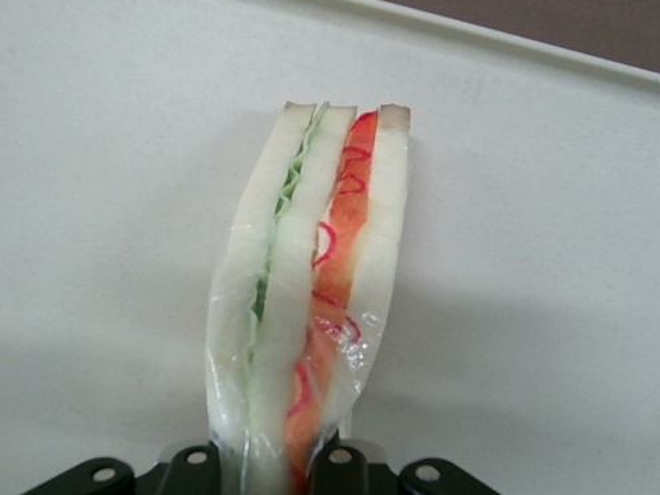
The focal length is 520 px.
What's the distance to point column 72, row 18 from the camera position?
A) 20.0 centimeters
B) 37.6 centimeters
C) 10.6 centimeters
A
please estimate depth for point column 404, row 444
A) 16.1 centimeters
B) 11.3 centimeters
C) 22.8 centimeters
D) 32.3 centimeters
C
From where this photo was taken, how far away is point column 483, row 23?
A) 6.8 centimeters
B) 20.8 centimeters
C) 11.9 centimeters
B
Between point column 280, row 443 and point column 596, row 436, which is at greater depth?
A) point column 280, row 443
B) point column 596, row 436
B
